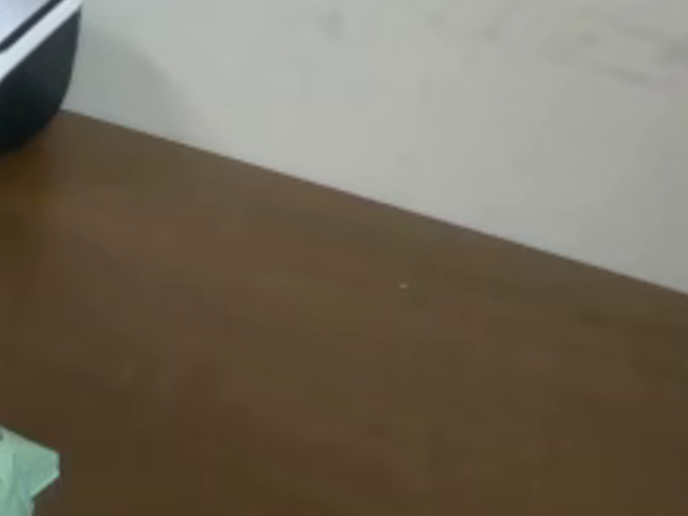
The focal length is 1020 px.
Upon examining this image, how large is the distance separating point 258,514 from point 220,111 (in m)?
0.32

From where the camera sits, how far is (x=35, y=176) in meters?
0.54

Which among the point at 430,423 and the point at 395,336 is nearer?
the point at 430,423

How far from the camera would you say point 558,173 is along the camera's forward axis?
612 mm

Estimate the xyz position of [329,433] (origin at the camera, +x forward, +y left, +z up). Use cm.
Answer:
(41.3, 0.7, -7.0)

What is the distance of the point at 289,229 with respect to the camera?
0.56 metres

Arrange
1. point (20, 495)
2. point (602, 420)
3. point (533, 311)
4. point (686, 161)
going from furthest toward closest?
point (686, 161) → point (533, 311) → point (602, 420) → point (20, 495)

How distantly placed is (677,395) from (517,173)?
0.520ft

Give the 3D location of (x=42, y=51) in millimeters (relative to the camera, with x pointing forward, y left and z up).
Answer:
(521, 160, 110)

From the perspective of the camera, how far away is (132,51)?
2.000 ft

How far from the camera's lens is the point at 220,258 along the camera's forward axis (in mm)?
517

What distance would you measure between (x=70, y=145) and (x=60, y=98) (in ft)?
0.09

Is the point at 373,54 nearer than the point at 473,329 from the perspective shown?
No

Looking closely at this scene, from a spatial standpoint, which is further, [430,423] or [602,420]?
[602,420]

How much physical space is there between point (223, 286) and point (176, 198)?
0.294 feet

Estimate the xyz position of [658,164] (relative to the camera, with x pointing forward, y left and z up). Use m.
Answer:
(0.602, -0.170, 0.052)

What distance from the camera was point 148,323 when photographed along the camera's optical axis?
0.45 metres

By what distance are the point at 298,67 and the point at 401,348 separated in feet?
0.65

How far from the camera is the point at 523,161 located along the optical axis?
0.61 meters

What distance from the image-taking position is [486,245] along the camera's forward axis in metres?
0.62

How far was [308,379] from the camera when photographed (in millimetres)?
443

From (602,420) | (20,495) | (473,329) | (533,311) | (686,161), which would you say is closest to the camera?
(20,495)

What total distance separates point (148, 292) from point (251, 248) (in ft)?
0.27
